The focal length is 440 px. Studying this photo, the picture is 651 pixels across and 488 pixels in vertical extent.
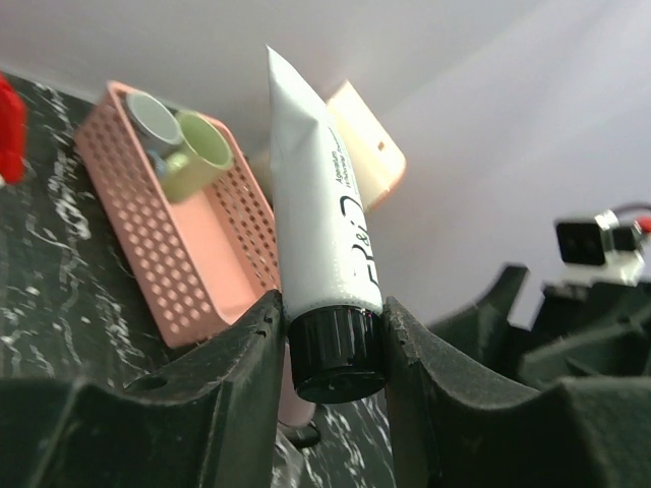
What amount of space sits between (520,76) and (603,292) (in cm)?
67.0

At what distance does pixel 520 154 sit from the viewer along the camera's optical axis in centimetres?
83.9

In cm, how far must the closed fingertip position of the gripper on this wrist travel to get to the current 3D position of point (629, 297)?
24.0

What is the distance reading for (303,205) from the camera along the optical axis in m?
0.146

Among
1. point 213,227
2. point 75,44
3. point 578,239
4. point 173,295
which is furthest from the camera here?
point 213,227

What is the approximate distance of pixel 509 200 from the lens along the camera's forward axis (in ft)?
2.768

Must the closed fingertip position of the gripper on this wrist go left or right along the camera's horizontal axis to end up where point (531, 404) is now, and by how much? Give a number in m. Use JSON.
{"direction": "right", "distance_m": 0.017}

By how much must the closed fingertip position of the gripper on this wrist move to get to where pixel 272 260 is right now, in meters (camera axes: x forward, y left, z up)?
(0.472, 0.077, -0.004)

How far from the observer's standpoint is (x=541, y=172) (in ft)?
2.695

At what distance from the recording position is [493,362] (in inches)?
13.72

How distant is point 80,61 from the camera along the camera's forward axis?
52.1cm

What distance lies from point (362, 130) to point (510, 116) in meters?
0.355

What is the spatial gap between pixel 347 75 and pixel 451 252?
0.399 m

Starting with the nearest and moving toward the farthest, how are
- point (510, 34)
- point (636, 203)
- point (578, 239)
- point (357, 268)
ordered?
1. point (357, 268)
2. point (578, 239)
3. point (636, 203)
4. point (510, 34)

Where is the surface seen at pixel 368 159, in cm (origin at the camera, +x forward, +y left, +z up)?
(68.4, -6.8, 13.2)

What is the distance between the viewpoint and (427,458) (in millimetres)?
68

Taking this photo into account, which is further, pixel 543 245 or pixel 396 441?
pixel 543 245

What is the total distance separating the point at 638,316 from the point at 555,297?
86mm

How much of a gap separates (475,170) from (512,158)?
72 millimetres

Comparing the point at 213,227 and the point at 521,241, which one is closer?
the point at 213,227

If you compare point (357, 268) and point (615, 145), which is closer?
point (357, 268)

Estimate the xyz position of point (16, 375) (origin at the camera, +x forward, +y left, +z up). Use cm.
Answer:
(32.7, 22.8, -9.7)

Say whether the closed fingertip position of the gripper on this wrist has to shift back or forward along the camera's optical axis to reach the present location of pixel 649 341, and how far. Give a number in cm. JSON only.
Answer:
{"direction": "forward", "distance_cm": 11.7}

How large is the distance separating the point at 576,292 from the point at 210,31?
0.529 m

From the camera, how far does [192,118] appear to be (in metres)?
0.569

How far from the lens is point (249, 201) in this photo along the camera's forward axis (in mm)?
635

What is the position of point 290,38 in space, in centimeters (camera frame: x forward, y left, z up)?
(66.3, 5.2, 30.9)
